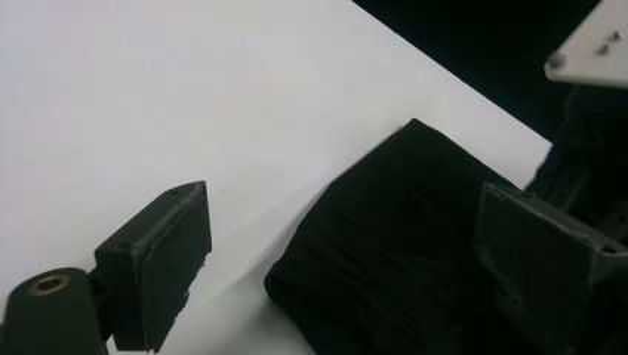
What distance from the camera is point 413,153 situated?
262 mm

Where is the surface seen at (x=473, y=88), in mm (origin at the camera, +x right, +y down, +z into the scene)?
(222, -125, 446)

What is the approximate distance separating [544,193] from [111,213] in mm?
220

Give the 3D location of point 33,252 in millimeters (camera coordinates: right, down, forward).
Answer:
(-111, 29, 126)

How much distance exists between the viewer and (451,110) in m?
0.354

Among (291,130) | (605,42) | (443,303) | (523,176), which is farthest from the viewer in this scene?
(523,176)

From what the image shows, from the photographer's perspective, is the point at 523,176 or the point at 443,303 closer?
the point at 443,303

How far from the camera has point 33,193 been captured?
141 millimetres

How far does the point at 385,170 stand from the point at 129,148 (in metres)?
0.165

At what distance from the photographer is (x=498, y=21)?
1.462 feet

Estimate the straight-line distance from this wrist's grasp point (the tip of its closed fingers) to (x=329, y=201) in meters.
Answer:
0.079

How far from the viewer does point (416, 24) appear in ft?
1.619

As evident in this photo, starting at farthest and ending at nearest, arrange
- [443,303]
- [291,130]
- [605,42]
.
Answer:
[291,130] > [443,303] > [605,42]

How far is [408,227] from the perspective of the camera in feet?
0.672

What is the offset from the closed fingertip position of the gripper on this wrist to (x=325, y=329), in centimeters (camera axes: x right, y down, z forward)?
(-0.5, 5.9, 2.6)

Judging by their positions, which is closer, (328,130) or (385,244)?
(385,244)

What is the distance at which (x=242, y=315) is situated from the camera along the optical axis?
0.136 meters

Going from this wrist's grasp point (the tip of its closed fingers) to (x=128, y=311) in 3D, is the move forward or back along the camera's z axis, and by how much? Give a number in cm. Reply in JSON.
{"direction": "back", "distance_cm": 5.1}

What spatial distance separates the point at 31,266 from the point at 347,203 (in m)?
0.150

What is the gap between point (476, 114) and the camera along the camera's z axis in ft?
1.217

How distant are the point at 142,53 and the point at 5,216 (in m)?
0.146

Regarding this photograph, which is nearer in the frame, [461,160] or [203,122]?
[203,122]

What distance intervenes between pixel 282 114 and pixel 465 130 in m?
0.203

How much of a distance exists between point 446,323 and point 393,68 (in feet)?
0.960

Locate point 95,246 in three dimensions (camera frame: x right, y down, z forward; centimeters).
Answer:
(-9.3, 2.9, 13.5)

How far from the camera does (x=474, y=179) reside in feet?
0.821

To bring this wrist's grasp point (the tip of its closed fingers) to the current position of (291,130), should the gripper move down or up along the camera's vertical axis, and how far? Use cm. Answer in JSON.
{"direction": "up", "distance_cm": 4.1}
